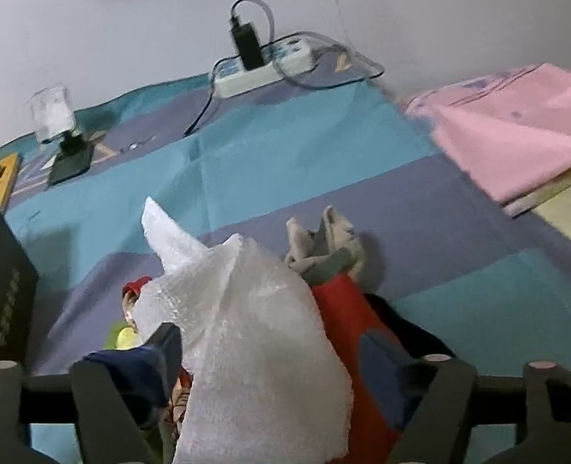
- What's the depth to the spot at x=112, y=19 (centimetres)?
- 69.1 centimetres
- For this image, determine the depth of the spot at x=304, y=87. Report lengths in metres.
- 0.664 metres
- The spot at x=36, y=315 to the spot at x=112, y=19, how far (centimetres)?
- 50.4 centimetres
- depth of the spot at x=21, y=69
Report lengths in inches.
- 27.4 inches
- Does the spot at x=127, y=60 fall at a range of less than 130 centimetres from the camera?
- Yes
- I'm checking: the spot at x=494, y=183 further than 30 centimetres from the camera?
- Yes
